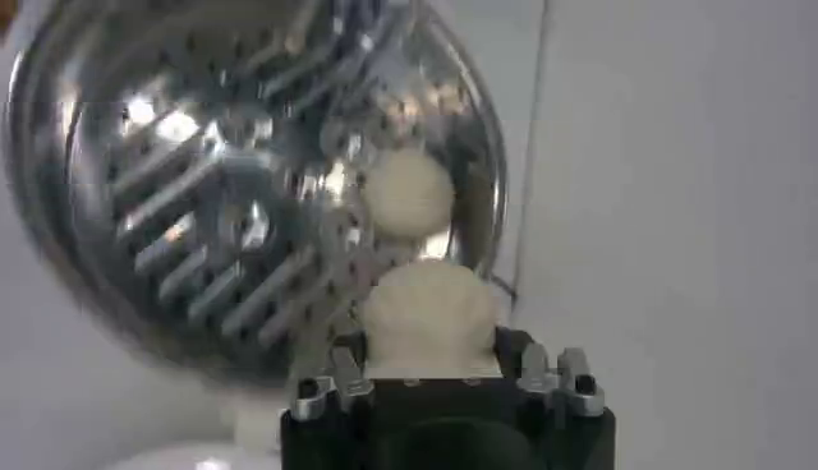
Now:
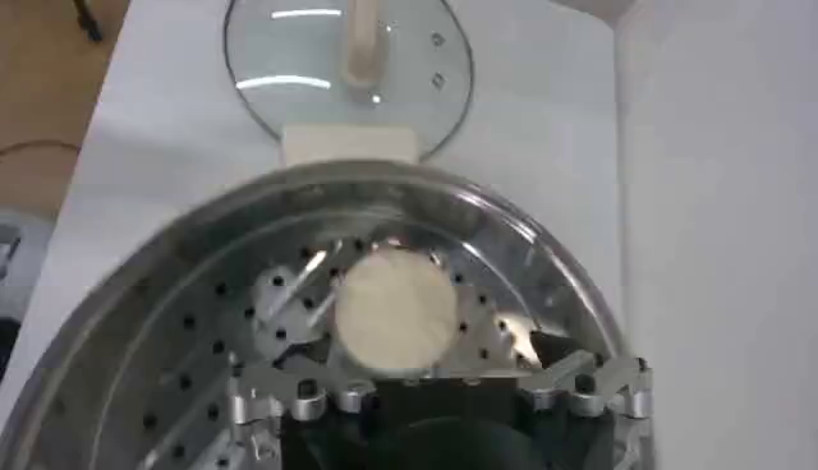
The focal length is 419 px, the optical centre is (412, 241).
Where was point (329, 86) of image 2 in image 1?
out of view
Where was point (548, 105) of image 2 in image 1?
[482, 20]
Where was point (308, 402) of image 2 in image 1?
on the gripper
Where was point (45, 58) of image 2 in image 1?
out of view
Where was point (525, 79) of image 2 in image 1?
out of view
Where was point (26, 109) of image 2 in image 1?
out of view
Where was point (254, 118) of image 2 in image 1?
out of view
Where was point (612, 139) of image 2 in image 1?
[532, 61]
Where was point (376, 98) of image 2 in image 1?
out of view
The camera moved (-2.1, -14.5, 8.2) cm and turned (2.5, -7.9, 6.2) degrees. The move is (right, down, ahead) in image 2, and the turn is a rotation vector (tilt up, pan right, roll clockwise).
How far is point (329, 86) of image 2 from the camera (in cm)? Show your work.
Match in image 1: out of view, so can't triangulate
Depth ~ 47.2 cm
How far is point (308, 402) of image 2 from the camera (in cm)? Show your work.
Match in image 1: it moves with the camera, so can't triangulate
Depth ~ 11.8 cm
